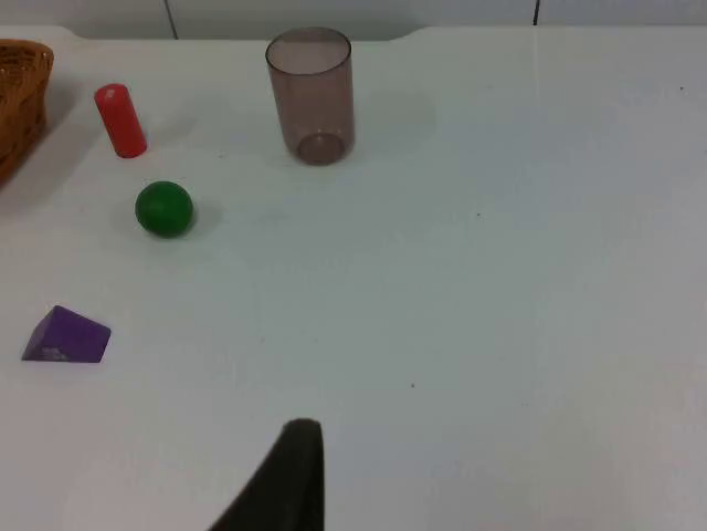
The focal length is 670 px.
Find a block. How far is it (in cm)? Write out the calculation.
Location: (64, 336)
Edges: (34, 329), (99, 359)
Span in pixels = sqrt((99 - 34)^2 + (359 - 329)^2) = 72 px
Real span: about 5.4 cm
Distance = focal length * real span / span in pixels = 670 * 5.4 / 72 = 50.3 cm
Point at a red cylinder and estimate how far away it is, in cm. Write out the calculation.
Location: (114, 104)
Edges: (107, 86), (133, 156)
Span in pixels = sqrt((133 - 107)^2 + (156 - 86)^2) = 75 px
Real span: about 6.7 cm
Distance = focal length * real span / span in pixels = 670 * 6.7 / 75 = 59.9 cm
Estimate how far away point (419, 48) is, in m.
0.723
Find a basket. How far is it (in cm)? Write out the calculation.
Location: (25, 60)
Edges: (26, 41), (26, 154)
Span in pixels = 154 - 41 = 113 px
Real span: about 10.7 cm
Distance = focal length * real span / span in pixels = 670 * 10.7 / 113 = 63.4 cm
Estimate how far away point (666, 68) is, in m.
0.667
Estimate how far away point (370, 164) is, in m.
0.602
